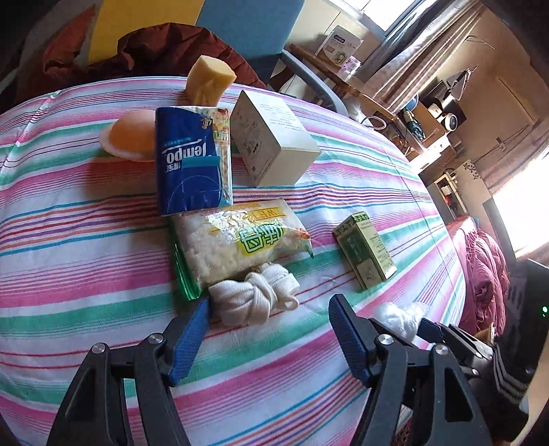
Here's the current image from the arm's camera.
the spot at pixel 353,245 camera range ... 19.2cm.
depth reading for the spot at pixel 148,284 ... 11.2cm.
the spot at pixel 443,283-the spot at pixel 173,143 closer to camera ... The spot at pixel 173,143.
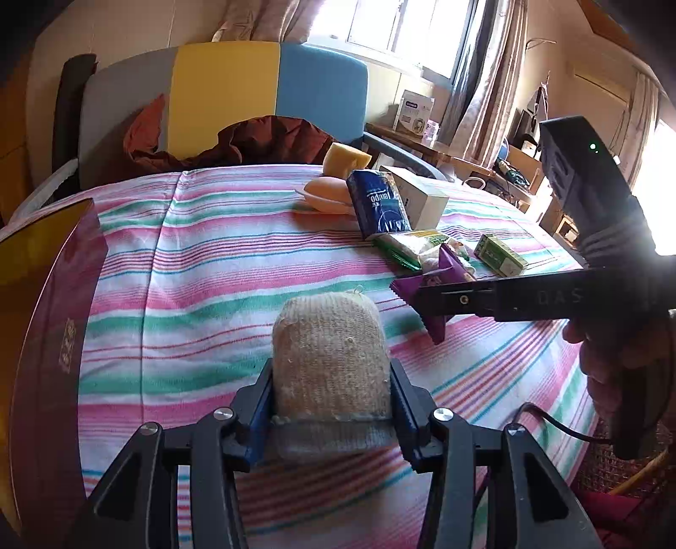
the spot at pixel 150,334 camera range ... 13.0cm.
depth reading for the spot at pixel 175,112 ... 57.8cm.
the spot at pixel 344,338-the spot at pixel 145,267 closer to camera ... The spot at pixel 344,338.
